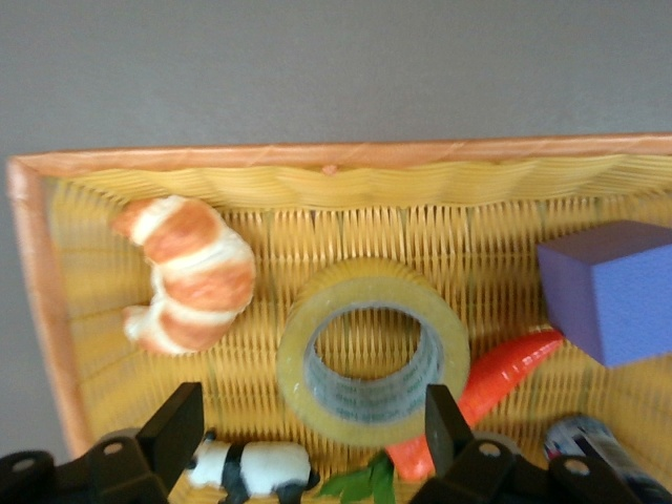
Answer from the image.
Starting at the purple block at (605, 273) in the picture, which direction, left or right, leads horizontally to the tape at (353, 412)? left
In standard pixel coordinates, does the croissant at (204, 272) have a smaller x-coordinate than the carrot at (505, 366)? yes
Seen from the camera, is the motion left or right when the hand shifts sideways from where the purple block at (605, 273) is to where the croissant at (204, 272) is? left
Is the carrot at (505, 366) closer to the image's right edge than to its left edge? yes
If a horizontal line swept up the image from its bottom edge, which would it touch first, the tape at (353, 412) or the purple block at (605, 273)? the tape
